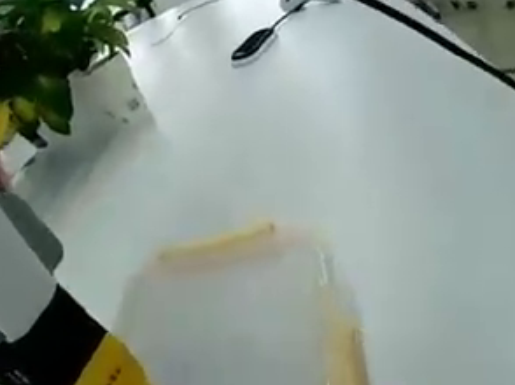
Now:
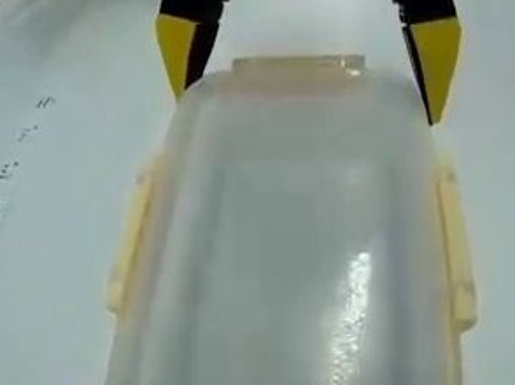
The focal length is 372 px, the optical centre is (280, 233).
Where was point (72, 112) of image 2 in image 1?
hidden
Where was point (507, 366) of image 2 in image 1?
out of view
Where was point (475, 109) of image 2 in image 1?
[325, 368]
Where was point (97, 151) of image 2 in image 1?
out of view
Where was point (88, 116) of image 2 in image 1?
hidden
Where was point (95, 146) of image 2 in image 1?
out of view
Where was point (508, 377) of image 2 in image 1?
out of view
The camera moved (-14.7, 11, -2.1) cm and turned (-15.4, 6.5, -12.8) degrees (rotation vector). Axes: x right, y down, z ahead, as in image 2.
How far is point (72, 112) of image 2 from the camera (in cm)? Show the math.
In image 1: hidden, so can't triangulate
Depth ≈ 27.9 cm
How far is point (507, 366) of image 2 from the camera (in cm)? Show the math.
In image 1: out of view, so can't triangulate
Depth ≈ 14.9 cm
